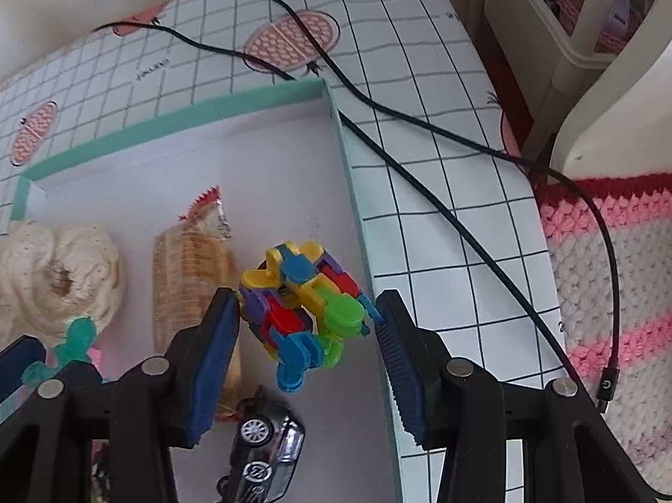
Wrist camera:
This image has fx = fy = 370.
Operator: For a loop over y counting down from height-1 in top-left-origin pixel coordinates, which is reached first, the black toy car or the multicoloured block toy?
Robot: The black toy car.
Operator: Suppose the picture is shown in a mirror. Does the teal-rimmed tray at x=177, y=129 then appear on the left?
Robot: No.
